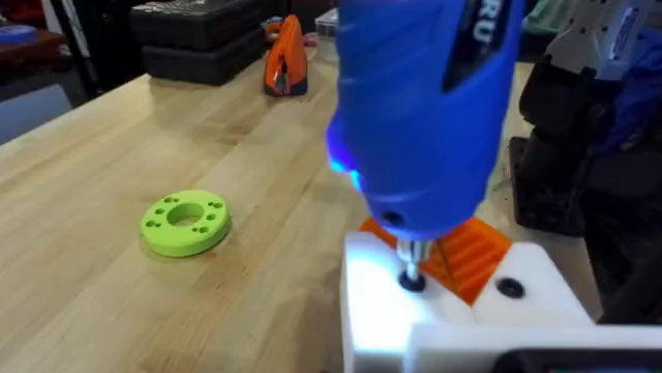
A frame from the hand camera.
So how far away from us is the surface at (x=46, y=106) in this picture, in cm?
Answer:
134.7 centimetres
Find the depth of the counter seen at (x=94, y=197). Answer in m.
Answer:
0.450 metres
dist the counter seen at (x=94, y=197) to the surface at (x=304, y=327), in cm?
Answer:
31.1 centimetres
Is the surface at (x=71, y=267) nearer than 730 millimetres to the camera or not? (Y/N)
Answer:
Y
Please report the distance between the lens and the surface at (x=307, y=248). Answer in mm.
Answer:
390 millimetres
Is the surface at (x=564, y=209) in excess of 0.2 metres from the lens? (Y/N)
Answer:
Y
